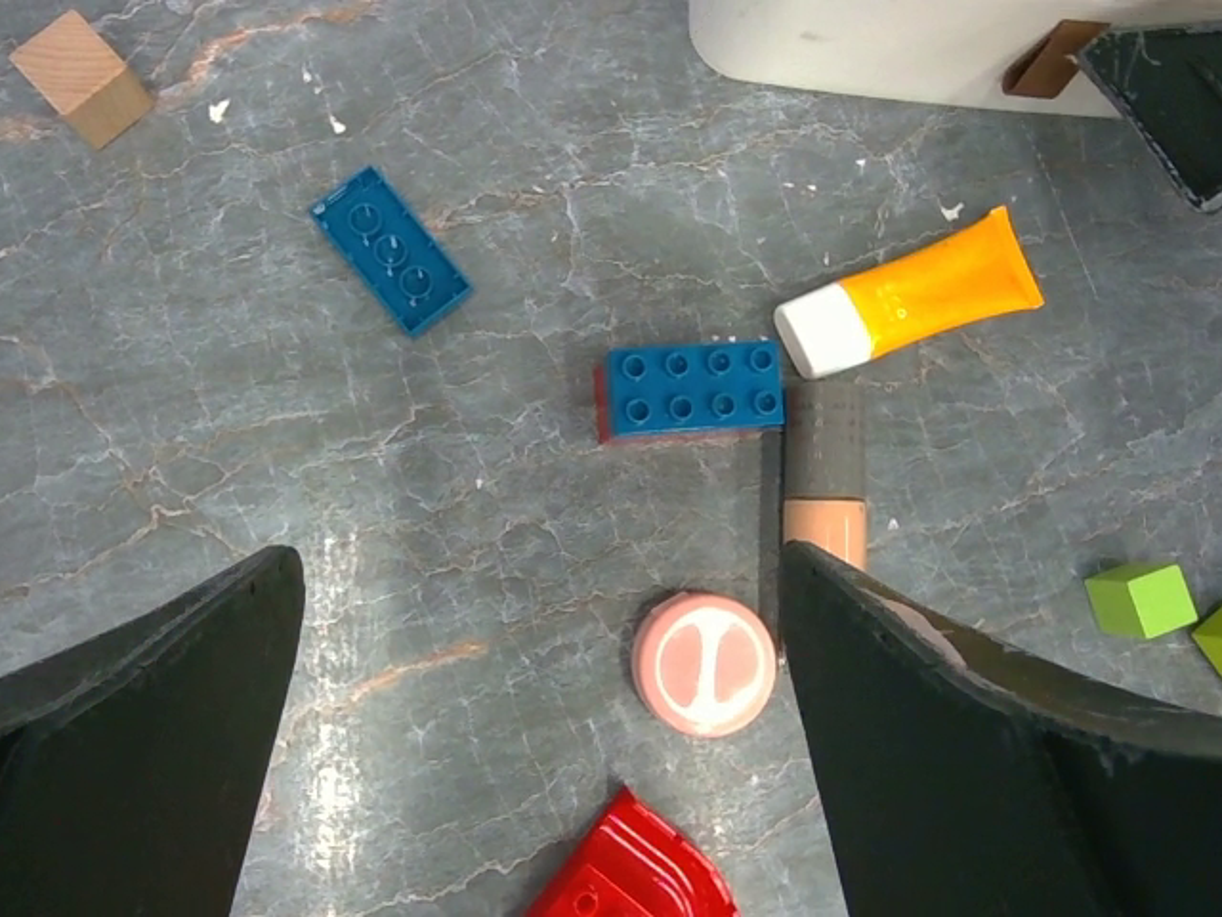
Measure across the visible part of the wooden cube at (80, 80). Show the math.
Physical size ≈ 2.9 cm
Edges: (54, 105), (113, 51)
Size in pixels = √((113 - 54)² + (105 - 51)²) = 80 px
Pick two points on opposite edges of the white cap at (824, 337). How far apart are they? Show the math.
Physical size ≈ 3.3 cm
Edges: (807, 295), (839, 371)
Size in pixels = √((839 - 807)² + (371 - 295)²) = 82 px
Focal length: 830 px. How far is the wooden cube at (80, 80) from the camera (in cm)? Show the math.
Distance = focal length × physical size / size in pixels = 830 × 2.9 / 80 = 30.1 cm
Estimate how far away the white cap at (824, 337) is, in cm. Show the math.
Distance = focal length × physical size / size in pixels = 830 × 3.3 / 82 = 33.4 cm
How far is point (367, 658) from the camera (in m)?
0.320
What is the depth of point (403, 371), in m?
0.331
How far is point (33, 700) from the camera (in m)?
0.080
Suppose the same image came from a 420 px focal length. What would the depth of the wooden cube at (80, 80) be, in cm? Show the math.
Distance = focal length × physical size / size in pixels = 420 × 2.9 / 80 = 15.2 cm
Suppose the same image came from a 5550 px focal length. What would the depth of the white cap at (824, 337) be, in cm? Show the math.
Distance = focal length × physical size / size in pixels = 5550 × 3.3 / 82 = 223.4 cm
